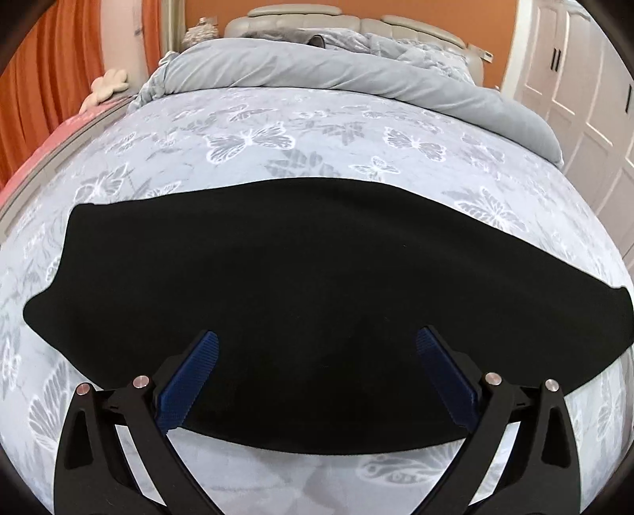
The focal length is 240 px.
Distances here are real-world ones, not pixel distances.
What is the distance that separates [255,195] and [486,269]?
22.6 centimetres

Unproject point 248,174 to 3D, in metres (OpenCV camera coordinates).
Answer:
(-0.082, -0.102, 0.281)

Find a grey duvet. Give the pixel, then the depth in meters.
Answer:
(317, 71), 0.625 meters

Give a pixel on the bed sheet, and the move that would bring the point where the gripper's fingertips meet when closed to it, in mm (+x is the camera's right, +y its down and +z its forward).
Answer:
[356,138], offset (70, -233, 241)

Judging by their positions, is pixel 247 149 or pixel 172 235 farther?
pixel 247 149

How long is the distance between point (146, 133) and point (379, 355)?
0.61m

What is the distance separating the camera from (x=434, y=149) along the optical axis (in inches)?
15.10

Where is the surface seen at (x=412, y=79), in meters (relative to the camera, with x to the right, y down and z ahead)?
(0.315, -0.578, 0.591)

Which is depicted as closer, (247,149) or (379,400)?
(379,400)

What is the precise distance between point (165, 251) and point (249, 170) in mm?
160

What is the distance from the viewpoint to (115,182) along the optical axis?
27.6cm

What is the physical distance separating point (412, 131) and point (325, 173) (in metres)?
0.29

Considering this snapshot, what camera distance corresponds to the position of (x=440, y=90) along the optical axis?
58.2 cm

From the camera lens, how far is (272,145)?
33.9cm

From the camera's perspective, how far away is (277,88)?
2.135 ft

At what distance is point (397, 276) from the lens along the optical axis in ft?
0.58

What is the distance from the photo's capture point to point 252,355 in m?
0.14

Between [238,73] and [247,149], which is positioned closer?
[247,149]

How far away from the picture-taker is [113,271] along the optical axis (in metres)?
0.16
